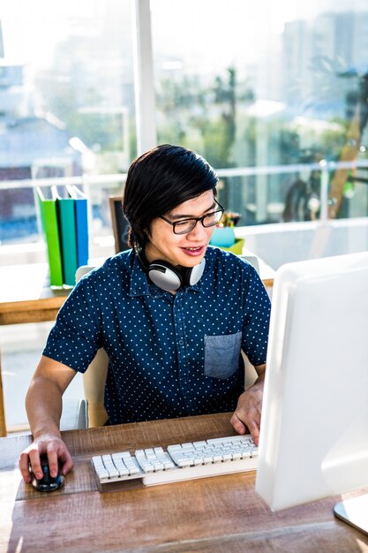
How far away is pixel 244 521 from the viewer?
1139 millimetres

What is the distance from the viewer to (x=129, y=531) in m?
1.12

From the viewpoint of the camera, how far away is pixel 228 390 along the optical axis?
1722 mm

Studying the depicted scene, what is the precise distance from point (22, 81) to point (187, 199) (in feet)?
4.98

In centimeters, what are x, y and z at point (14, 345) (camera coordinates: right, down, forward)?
(-73, 30, 316)

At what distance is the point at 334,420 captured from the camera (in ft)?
3.34

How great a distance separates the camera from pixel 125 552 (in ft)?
3.48

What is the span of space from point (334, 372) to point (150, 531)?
0.39 metres

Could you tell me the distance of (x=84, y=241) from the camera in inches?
95.7

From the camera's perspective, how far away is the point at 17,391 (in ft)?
10.4

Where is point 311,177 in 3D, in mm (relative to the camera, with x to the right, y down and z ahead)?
(575, -446, 3283)

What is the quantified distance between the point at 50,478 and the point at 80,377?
6.40ft

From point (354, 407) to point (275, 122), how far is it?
7.48 ft

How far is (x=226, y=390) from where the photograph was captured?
1720 mm

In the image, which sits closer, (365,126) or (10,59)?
(10,59)

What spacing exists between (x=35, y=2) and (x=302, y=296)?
7.30 feet

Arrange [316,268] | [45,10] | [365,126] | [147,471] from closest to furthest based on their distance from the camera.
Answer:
[316,268] → [147,471] → [45,10] → [365,126]

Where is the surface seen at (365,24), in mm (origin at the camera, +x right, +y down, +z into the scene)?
(791, -1096, 3176)

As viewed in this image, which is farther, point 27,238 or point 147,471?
point 27,238

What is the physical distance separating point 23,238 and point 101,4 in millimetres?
965

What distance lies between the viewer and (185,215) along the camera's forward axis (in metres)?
1.56

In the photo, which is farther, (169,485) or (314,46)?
(314,46)

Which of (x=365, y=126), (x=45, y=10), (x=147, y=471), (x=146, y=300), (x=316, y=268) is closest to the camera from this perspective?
(x=316, y=268)
